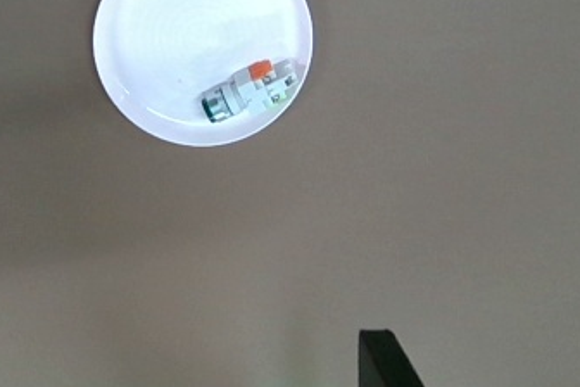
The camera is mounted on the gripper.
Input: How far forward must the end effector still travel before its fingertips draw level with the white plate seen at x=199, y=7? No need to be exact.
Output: 41 cm forward.
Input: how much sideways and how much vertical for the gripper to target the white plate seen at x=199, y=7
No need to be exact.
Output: Needs 1 cm to the right and 9 cm up to point at the white plate seen at x=199, y=7.
